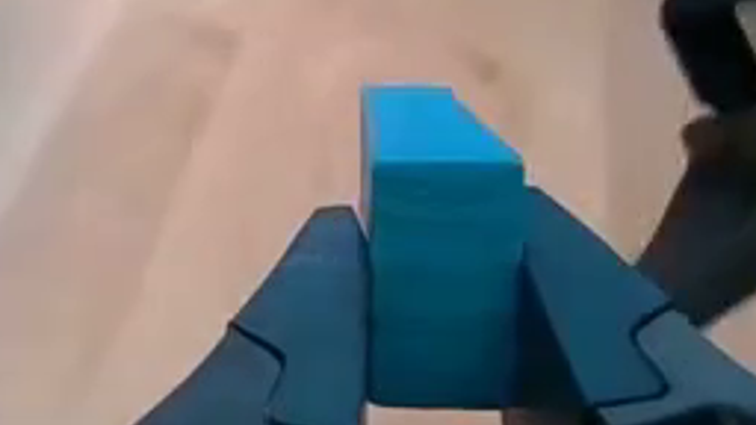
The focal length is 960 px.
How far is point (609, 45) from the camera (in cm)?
53.6
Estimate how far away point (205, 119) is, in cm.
36.3
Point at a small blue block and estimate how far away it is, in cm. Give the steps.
Location: (447, 196)
Edge pixels: (370, 246), (521, 246)
Size in the image = 521 - 370 = 151 px
True size ≈ 1.4 cm
Distance = focal length × true size / size in the image = 960 × 1.4 / 151 = 8.9 cm
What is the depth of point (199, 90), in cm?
37.2
